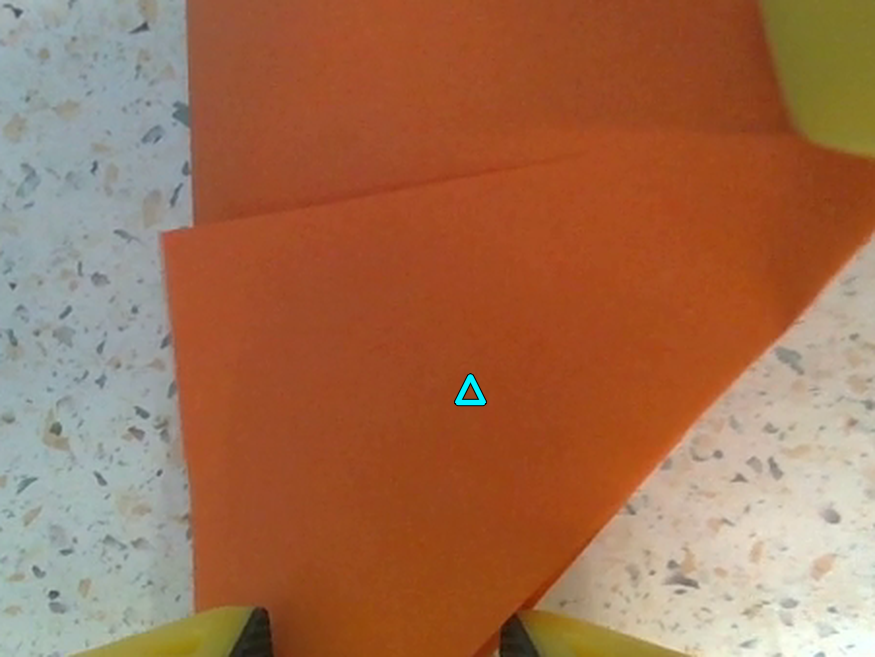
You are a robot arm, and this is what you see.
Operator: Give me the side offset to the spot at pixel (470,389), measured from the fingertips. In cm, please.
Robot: right 1.2 cm
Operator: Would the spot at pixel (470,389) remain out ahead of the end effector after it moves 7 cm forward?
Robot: no
